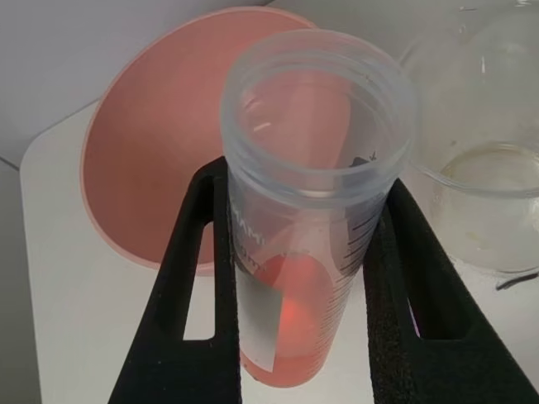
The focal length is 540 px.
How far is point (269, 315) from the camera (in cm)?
12.6
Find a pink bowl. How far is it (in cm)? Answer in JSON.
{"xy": [152, 139], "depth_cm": 32.7}
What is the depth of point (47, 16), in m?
0.343
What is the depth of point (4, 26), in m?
0.337
